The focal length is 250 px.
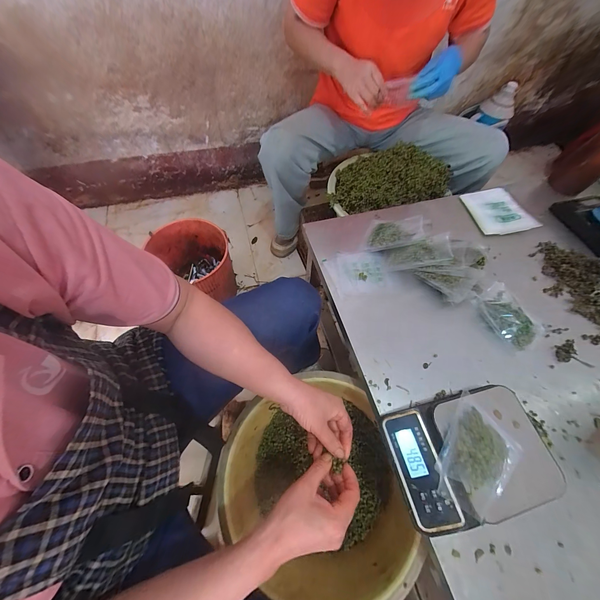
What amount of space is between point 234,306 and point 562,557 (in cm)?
59.9

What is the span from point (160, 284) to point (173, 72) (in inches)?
41.25

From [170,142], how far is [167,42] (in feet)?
1.100

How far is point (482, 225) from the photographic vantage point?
624mm

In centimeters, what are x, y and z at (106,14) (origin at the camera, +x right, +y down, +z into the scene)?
(-59.4, -87.6, 78.3)

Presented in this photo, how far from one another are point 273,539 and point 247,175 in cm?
144.6

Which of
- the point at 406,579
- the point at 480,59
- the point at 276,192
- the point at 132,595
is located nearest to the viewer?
the point at 132,595

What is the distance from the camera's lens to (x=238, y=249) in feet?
3.875

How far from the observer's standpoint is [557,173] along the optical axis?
28.98 inches

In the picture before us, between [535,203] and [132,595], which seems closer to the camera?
[132,595]

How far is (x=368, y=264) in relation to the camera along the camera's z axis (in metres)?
0.566

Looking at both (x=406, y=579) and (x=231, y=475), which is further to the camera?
(x=231, y=475)

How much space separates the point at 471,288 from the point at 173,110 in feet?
4.000

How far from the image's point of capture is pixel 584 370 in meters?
0.483

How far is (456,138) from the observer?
82.4cm

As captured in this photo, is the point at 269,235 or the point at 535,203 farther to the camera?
the point at 269,235

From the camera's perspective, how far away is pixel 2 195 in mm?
170

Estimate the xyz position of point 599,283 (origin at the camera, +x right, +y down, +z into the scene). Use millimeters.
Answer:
(655, -37, 557)

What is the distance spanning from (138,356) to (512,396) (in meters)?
0.596

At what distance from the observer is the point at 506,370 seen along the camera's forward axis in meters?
0.472

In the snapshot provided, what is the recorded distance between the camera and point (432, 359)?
1.552 feet

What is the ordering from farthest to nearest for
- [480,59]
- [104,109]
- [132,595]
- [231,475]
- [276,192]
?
[480,59]
[104,109]
[276,192]
[231,475]
[132,595]

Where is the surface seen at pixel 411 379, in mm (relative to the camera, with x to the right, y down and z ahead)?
(196, 140, 450)
